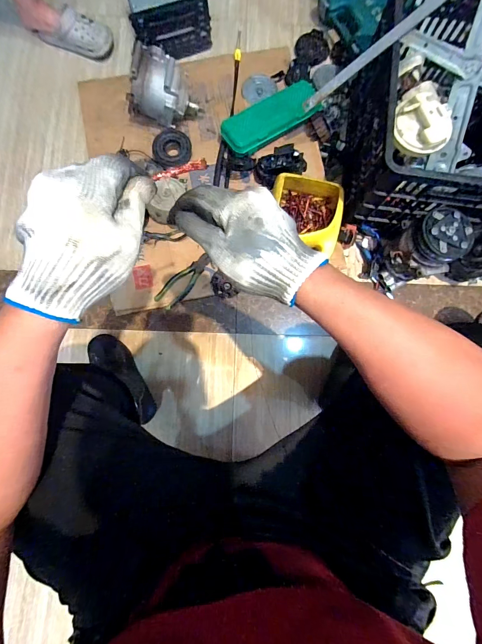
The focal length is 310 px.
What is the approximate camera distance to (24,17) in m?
0.897

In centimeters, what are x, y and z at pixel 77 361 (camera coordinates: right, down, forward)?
(-42.6, 10.3, 79.7)

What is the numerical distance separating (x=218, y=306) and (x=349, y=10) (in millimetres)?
899

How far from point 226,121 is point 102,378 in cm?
70.7

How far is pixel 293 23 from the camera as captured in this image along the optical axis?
924 mm

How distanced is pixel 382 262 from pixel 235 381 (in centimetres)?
48.6

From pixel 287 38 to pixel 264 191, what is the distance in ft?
3.302

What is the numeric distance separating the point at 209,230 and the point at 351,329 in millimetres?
147

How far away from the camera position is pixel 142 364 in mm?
786

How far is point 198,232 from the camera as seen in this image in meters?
0.264

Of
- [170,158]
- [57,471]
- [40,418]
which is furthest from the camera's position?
[170,158]

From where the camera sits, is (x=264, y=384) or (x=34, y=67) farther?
(x=34, y=67)

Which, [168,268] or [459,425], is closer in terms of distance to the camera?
[459,425]

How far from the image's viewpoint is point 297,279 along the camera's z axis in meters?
0.254

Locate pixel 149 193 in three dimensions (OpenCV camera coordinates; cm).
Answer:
(-7.5, -10.5, 25.1)

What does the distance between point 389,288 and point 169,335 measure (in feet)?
1.919

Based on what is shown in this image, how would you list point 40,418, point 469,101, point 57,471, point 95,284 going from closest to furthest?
point 95,284 < point 40,418 < point 57,471 < point 469,101

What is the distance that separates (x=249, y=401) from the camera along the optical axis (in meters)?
0.785

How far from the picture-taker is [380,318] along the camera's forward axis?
25.0 cm

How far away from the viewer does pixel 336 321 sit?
10.17 inches

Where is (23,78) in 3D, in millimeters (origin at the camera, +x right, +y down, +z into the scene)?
(-648, -724, 911)

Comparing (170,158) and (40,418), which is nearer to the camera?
(40,418)

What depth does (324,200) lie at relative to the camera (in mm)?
808
